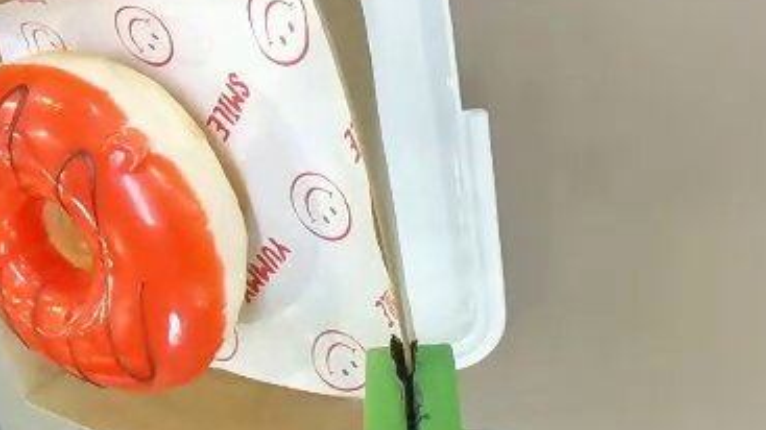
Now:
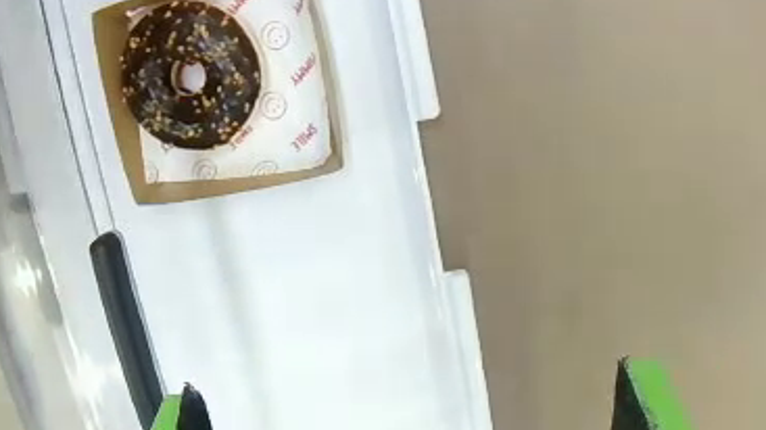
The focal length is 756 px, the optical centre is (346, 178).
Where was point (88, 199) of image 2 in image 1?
hidden
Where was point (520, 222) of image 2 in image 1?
[545, 65]
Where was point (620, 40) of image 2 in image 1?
out of view
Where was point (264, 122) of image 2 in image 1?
out of view
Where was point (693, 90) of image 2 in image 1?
out of view
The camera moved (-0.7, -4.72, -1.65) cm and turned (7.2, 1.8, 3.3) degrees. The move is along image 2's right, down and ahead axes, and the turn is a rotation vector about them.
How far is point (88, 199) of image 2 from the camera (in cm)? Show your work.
In image 1: hidden, so can't triangulate
Depth by eye: about 51.7 cm
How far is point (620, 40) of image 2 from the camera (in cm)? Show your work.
In image 1: out of view, so can't triangulate
Depth by eye: about 44.7 cm
